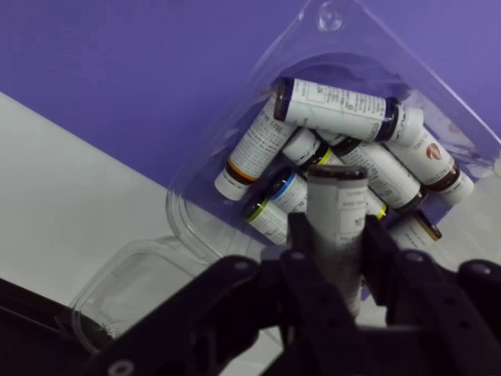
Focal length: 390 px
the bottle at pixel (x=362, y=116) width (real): 0.02 m.
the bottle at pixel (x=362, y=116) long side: 0.08 m.
